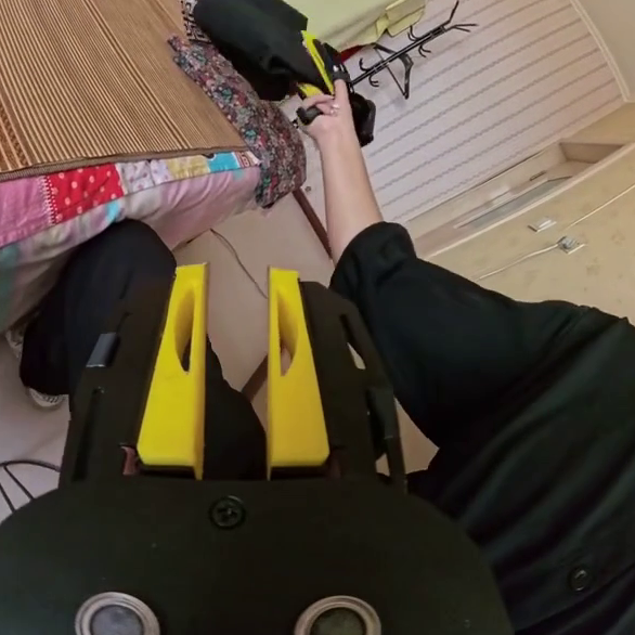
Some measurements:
Range to the spot at pixel (x=44, y=75)?
Answer: Approximately 0.240 meters.
What's the 3D distance the spot at pixel (x=76, y=79) to the spot at pixel (x=259, y=140)?
Answer: Approximately 0.526 meters.
At what distance from the camera does the spot at pixel (x=76, y=79) appear?
Answer: Approximately 0.294 meters.
Farther one, the spot at pixel (x=230, y=446) or the spot at pixel (x=285, y=175)?
Answer: The spot at pixel (x=285, y=175).
